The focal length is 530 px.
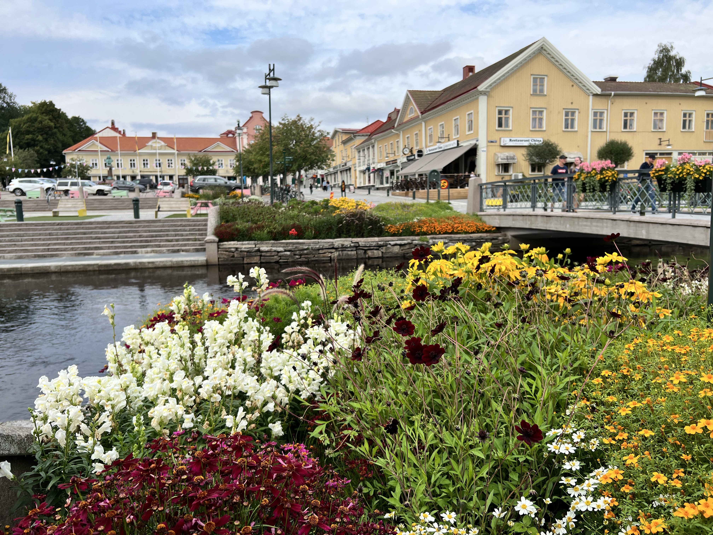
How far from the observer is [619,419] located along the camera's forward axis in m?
2.55

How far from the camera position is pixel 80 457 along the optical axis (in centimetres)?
286

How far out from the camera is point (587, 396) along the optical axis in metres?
2.96

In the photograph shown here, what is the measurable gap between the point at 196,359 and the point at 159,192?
136 ft

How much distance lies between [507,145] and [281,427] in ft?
115

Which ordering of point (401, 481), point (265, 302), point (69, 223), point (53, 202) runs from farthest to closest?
point (53, 202)
point (69, 223)
point (265, 302)
point (401, 481)

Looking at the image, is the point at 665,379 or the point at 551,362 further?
the point at 551,362

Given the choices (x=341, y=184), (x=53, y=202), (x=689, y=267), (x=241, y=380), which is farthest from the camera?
(x=341, y=184)

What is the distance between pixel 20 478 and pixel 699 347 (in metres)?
3.68

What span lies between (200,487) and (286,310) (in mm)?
3892

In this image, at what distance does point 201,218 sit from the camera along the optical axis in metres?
21.4

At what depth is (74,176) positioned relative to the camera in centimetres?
7650

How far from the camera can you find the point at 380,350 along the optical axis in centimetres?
368

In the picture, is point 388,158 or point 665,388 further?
point 388,158

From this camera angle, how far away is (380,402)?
10.2 ft

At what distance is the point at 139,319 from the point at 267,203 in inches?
796

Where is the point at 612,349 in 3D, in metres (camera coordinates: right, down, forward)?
(1.55, 0.50, 3.19)

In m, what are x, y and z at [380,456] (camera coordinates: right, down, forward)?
(0.13, 1.05, 2.93)

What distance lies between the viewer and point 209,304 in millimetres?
6691

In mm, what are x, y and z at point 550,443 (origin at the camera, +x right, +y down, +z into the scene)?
(956, 870, 2602)

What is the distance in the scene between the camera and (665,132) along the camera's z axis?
3872cm

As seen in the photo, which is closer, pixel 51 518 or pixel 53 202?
pixel 51 518

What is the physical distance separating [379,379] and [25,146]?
93230mm
